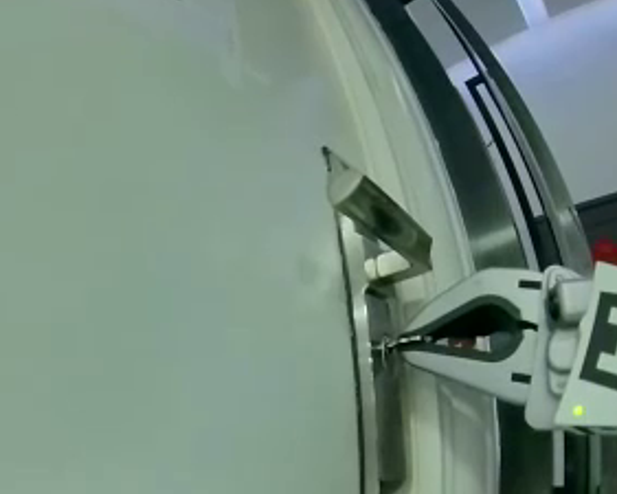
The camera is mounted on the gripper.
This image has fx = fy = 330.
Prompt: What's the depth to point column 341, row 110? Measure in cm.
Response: Roughly 44.0 centimeters

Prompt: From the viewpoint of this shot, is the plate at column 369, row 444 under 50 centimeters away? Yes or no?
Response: Yes

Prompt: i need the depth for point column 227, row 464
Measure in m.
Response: Roughly 0.138 meters

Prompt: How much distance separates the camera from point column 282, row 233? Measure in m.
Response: Roughly 0.245 meters

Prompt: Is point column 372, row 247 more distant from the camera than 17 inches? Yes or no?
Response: No

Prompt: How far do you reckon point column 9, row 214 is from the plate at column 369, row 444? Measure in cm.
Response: Roughly 27.3 centimeters

